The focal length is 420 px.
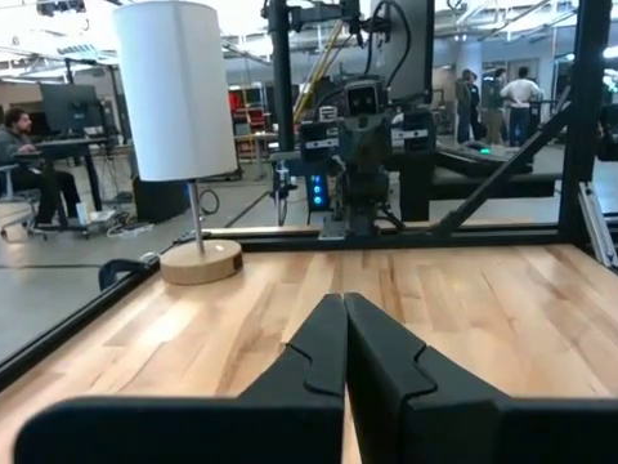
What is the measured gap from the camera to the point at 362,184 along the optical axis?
0.738 meters

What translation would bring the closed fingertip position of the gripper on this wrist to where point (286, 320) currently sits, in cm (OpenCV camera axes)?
(-3.8, 9.2, 42.1)

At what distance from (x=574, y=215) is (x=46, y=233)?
4793 millimetres

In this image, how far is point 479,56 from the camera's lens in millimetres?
4385

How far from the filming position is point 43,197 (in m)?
4.089

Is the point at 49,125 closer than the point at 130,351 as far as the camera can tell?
No

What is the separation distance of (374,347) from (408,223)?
0.862 meters

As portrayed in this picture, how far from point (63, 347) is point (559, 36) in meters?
5.167

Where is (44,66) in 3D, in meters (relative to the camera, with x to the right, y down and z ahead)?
(-3.259, -2.037, 5.078)

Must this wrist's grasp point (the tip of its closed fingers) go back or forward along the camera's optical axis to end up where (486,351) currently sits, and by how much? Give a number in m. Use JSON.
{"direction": "forward", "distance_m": 0.322}

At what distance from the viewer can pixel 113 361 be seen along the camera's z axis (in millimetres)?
464

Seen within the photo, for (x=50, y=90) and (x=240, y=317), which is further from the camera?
(x=50, y=90)

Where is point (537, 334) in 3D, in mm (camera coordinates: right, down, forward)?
(250, 112, 453)

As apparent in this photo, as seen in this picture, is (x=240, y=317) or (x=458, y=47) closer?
(x=240, y=317)

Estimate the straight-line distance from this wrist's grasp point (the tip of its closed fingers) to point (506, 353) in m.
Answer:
0.383

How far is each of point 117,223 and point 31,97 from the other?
245.1 centimetres

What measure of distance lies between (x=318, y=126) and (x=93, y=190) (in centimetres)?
439.7

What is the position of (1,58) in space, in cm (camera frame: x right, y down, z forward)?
(-369.5, -208.3, 495.2)

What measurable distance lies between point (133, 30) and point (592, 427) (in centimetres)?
66.5

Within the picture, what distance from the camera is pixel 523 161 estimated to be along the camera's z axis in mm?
715

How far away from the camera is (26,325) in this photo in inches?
95.13

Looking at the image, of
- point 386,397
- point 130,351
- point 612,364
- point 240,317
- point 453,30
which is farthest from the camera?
point 453,30

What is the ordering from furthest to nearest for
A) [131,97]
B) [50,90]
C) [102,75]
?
[102,75]
[50,90]
[131,97]

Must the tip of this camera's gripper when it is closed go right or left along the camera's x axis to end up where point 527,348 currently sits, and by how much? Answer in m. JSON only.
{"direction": "right", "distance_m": 0.216}

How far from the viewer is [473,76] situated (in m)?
4.170

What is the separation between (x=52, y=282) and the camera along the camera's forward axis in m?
3.033

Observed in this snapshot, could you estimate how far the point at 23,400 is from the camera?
405 millimetres
